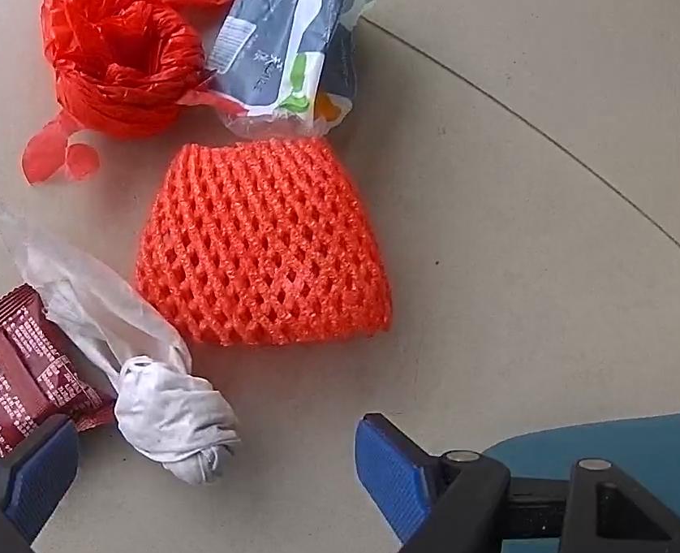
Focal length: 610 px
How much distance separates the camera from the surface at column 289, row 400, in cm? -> 25.8 centimeters
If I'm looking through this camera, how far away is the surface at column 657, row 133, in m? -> 0.382 meters
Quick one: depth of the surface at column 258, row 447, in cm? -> 24.9 centimeters
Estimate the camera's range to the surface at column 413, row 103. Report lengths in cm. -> 31.3 centimeters
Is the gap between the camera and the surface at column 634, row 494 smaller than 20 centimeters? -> yes
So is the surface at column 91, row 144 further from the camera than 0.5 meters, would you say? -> no
